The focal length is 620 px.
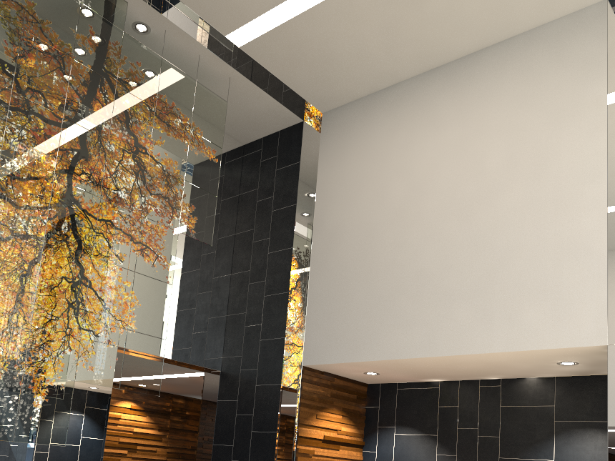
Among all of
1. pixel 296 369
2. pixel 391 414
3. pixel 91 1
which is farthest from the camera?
pixel 391 414

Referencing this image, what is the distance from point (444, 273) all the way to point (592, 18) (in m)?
2.55

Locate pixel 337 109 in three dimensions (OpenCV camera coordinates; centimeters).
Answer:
(35, -140, 789)

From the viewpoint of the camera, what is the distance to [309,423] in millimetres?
6718

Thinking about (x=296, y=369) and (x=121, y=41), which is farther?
(x=296, y=369)

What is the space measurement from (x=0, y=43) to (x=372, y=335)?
418 centimetres

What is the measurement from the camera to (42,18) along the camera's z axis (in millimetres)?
5800

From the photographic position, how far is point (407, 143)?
6.99 meters

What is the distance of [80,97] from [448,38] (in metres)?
3.57

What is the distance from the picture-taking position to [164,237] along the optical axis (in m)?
6.29

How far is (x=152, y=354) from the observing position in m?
5.86

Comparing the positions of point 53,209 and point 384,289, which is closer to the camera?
point 53,209

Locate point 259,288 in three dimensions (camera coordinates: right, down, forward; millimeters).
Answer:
(-593, 715, 7729)

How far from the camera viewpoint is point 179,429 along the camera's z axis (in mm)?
10460

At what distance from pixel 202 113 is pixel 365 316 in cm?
279

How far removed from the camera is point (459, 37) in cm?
667

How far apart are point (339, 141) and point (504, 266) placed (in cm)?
277

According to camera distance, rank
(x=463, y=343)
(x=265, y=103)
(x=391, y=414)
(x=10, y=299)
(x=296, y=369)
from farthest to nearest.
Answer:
(x=265, y=103)
(x=391, y=414)
(x=296, y=369)
(x=463, y=343)
(x=10, y=299)

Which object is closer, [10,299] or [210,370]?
[10,299]

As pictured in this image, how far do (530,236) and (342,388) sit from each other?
291cm

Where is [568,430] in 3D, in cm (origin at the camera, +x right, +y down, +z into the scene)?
(265, 199, 600)

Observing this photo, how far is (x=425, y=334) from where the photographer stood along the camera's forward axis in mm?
5988

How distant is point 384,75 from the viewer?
7292 mm
